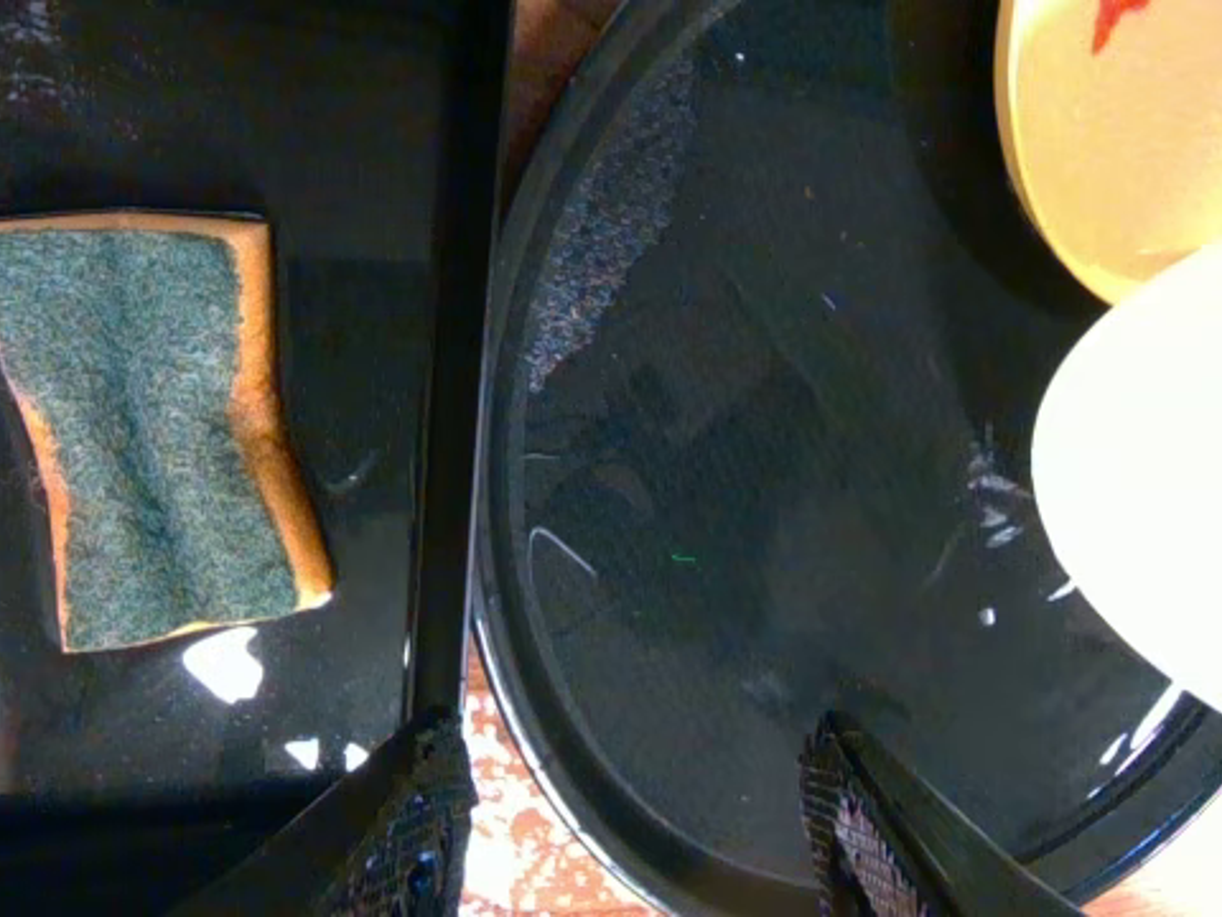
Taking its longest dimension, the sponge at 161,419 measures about 90 millimeters.
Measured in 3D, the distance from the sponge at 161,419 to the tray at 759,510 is 161 millimeters.
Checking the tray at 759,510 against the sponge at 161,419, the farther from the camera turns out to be the tray.
